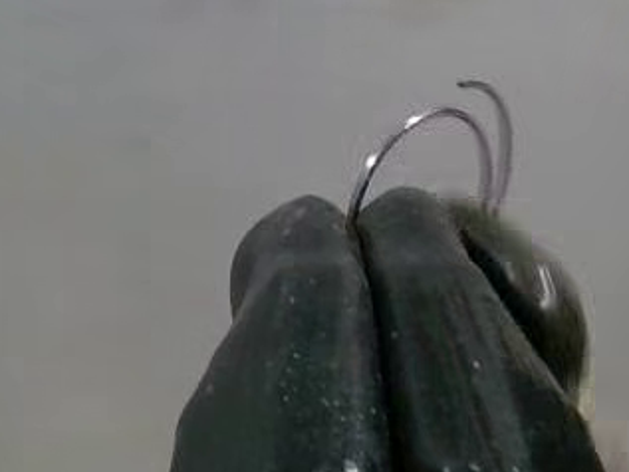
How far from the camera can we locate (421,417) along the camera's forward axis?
0.205 feet

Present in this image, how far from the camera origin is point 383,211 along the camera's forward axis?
91mm

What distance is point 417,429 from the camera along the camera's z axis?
0.203 ft

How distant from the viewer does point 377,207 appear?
9.3cm

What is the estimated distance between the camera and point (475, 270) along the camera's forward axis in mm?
78

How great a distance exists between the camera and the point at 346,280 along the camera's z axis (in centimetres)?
7.4

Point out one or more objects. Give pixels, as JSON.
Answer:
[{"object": "thin wire key ring", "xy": [435, 143]}]

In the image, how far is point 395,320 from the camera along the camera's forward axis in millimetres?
70
